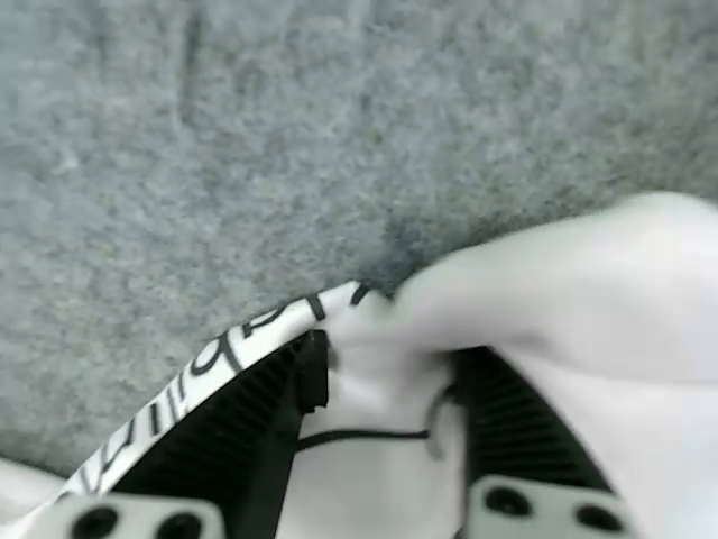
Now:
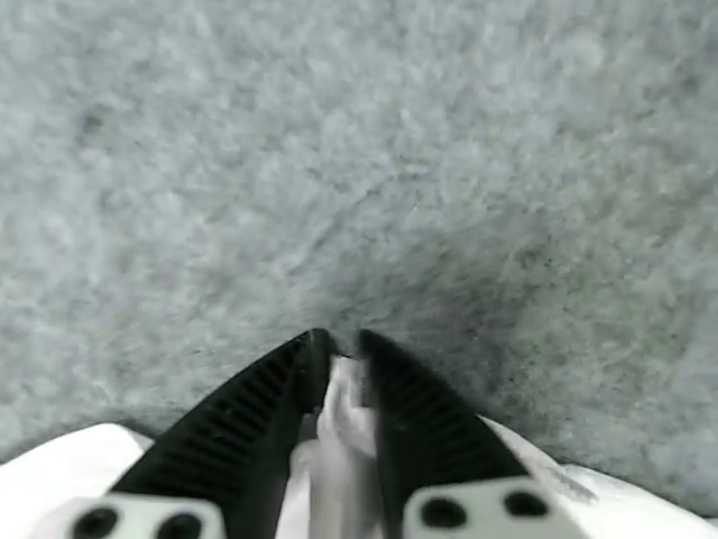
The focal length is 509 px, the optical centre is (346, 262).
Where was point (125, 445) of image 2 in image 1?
hidden
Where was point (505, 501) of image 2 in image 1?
on the gripper
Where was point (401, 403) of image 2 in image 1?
on the gripper
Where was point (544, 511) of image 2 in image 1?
on the gripper
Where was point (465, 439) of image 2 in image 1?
on the gripper
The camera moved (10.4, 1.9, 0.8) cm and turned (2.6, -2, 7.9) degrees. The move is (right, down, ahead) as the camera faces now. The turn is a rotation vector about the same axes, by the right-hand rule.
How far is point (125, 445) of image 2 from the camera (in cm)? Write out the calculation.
In image 1: hidden, so can't triangulate
Depth ≈ 12.5 cm
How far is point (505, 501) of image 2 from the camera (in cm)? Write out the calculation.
In image 1: it moves with the camera, so can't triangulate
Depth ≈ 7.6 cm
